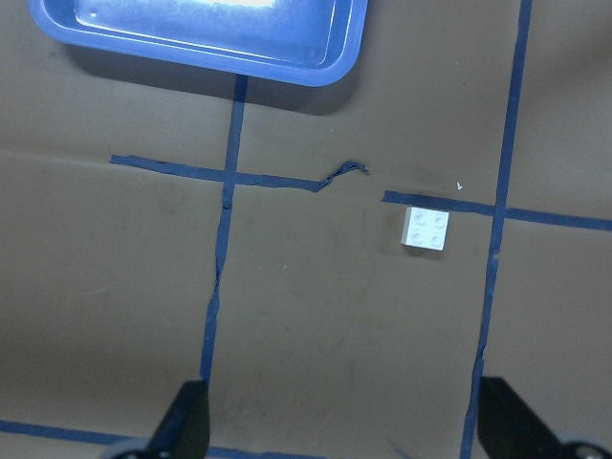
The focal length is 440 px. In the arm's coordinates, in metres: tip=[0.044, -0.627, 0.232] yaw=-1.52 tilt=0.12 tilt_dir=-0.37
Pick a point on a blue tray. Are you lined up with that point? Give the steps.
Blue tray: at (302, 42)
Where the gripper would land: (311, 299)
Error right in the picture ~ -0.005 m
Error up in the picture ~ 0.223 m
Picture right, in the arm's axes = (cos(yaw), sin(yaw)) = (cos(-1.52), sin(-1.52)) = (0.051, -0.999)
Picture up, in the arm's axes = (-sin(yaw), cos(yaw)) = (0.999, 0.051)
Move = error right * picture right + error up * picture up = -0.005 * (0.051, -0.999) + 0.223 * (0.999, 0.051) = (0.223, 0.016) m
New position = tip + move = (0.044, -0.627) + (0.223, 0.016) = (0.267, -0.611) m
Length of the move = sqrt(0.223**2 + 0.016**2) = 0.224 m
Lined up (within 0.02 m)? 0.224 >= 0.02, so no
